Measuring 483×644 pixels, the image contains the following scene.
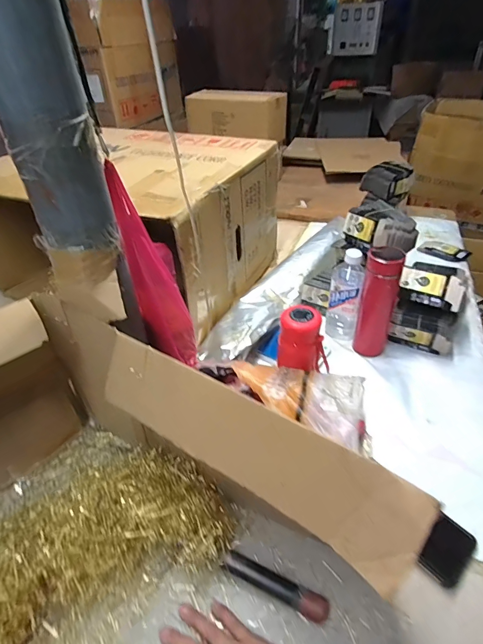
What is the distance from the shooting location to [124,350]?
1.436 ft

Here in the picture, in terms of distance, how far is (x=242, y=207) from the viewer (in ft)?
2.653

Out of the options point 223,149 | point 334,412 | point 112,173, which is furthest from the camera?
point 223,149

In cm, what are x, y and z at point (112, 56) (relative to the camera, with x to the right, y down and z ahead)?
(-53.8, -110.5, 154.9)

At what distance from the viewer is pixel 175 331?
0.583 metres

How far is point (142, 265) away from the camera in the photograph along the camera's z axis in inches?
20.82

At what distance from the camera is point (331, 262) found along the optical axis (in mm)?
979

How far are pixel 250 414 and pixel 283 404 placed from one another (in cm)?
18.4

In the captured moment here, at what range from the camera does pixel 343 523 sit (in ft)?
1.028

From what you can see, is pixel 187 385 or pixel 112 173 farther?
pixel 112 173

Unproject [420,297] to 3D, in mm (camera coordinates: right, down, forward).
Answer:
(363, -49, 753)

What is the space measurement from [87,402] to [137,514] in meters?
0.247

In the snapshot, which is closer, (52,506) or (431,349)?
(52,506)

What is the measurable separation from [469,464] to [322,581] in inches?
11.14

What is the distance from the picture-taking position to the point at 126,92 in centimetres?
164.7

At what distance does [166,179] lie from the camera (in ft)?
2.343

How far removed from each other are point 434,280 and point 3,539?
81.8 centimetres

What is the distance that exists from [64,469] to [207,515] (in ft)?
0.872

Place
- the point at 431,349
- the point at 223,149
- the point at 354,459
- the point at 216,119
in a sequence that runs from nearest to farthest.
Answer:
the point at 354,459 → the point at 431,349 → the point at 223,149 → the point at 216,119

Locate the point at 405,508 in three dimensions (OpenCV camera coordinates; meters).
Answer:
(0.125, 0.143, 0.284)

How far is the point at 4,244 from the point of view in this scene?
946mm

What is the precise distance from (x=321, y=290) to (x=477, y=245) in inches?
51.42

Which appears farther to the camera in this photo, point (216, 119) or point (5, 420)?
point (216, 119)
